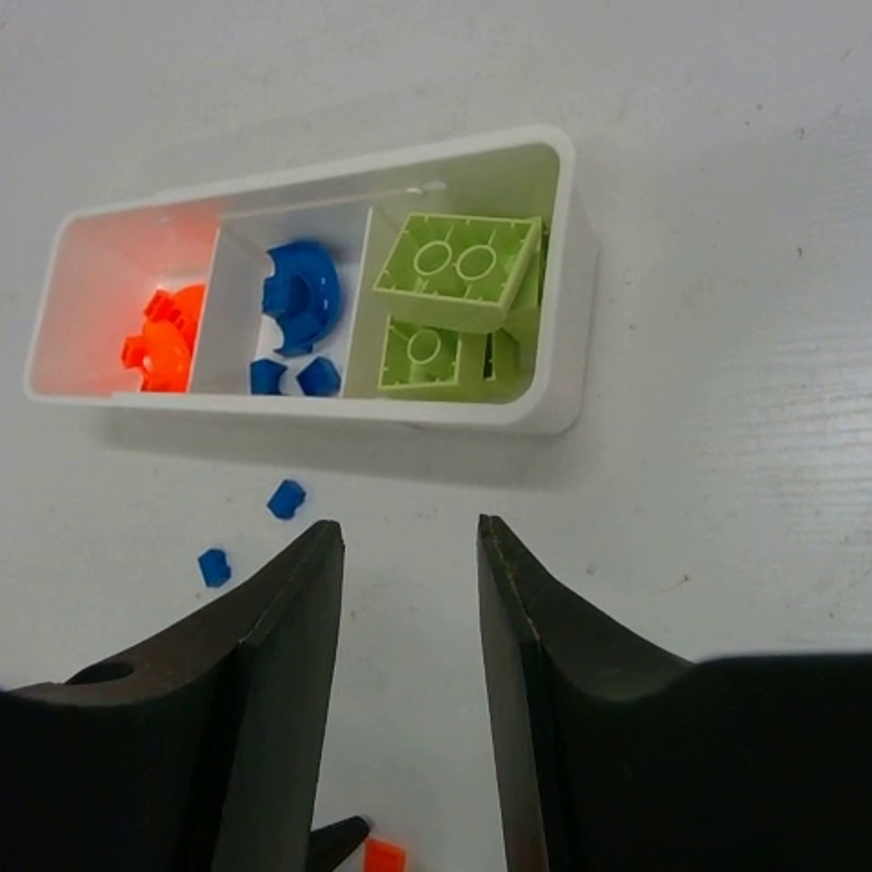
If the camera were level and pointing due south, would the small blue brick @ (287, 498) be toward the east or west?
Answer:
east
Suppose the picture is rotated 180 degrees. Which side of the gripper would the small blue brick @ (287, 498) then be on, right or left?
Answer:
right
